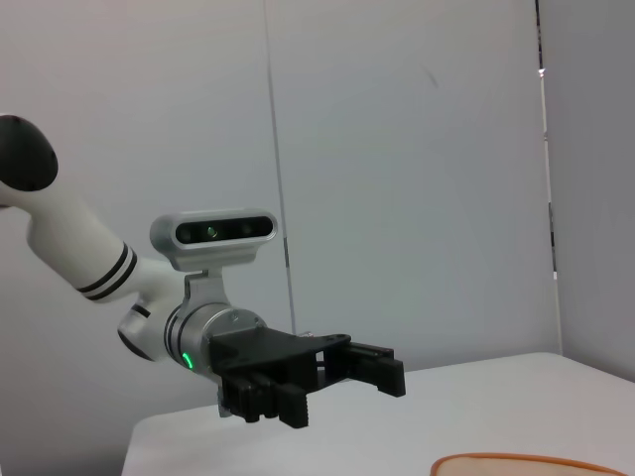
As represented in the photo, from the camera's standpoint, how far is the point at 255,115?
86.1 centimetres

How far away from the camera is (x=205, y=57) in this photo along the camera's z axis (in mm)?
842

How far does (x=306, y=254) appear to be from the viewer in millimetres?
896

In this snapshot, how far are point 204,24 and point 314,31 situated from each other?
15.5 centimetres

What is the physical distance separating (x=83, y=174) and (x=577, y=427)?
69.4 cm

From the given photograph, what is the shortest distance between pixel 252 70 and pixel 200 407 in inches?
19.08

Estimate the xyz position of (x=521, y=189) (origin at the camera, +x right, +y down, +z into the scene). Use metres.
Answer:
(0.311, -0.078, 0.953)

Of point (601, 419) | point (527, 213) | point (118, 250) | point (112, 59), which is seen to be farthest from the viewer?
point (527, 213)

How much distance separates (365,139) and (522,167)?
0.257 meters

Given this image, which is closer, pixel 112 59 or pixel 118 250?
pixel 118 250

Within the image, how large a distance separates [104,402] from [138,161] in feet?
1.101

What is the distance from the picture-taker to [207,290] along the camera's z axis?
18.58 inches

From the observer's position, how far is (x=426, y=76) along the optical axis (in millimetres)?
913

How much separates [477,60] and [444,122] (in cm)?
10.6

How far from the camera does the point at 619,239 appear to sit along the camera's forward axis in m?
0.810

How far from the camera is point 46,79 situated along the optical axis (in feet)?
2.633

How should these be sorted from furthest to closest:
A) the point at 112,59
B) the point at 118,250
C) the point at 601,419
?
the point at 112,59
the point at 601,419
the point at 118,250

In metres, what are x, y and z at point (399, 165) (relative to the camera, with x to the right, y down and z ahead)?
(0.114, -0.114, 0.916)

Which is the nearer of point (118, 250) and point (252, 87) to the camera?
point (118, 250)

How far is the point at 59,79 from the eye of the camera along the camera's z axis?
80.6cm

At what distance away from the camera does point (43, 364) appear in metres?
0.816

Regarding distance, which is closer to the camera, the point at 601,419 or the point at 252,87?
the point at 601,419

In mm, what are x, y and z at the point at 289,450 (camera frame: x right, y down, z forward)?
(-40, 240, 685)
